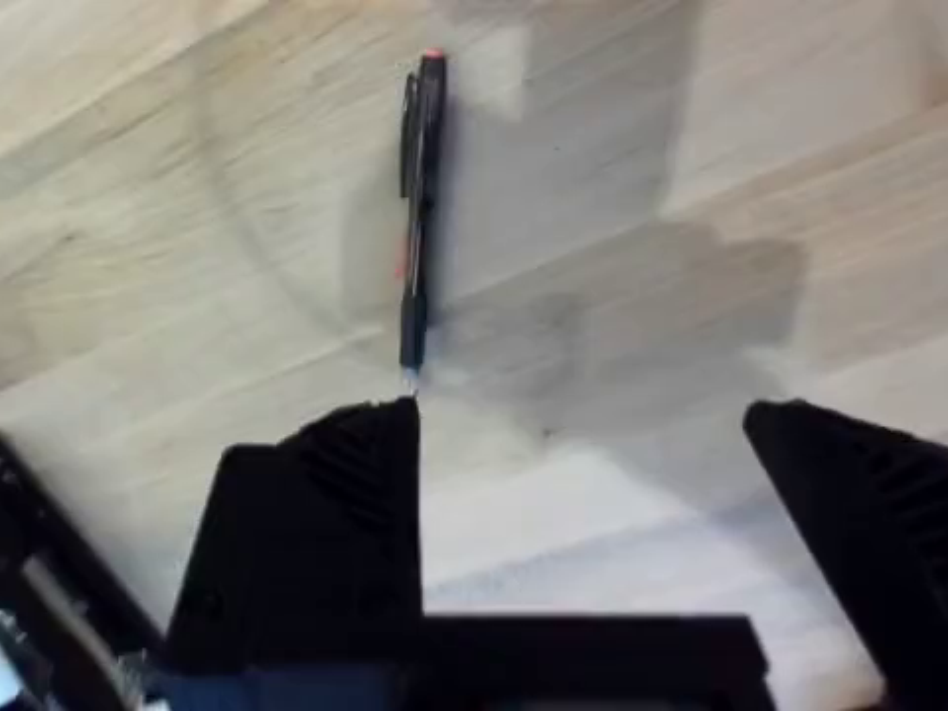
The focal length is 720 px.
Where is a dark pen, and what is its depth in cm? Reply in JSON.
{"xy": [417, 208], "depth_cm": 28.8}
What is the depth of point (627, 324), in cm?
30.5
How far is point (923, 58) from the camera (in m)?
0.253
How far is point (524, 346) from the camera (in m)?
0.315
